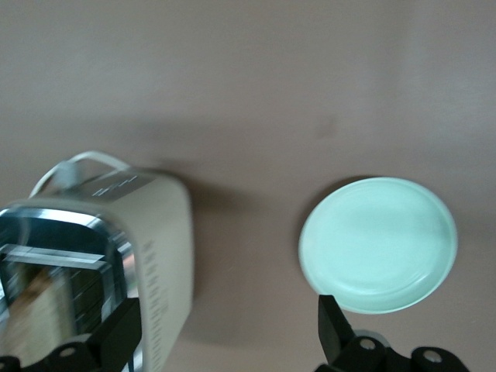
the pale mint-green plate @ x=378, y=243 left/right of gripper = right
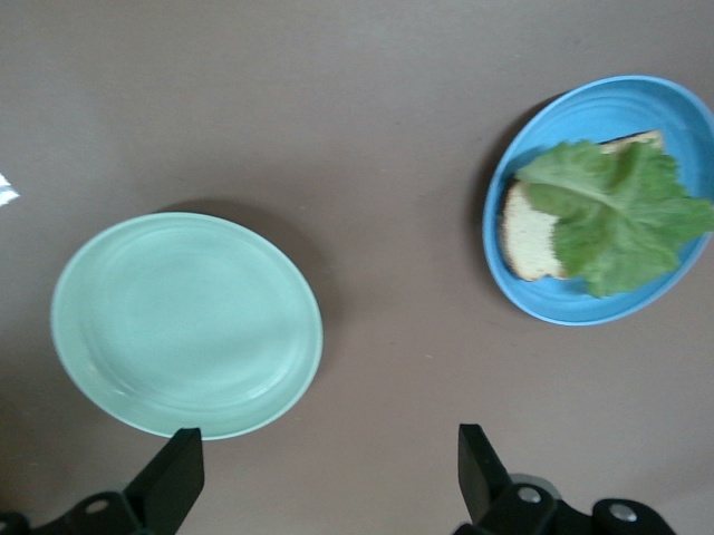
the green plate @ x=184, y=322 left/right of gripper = left
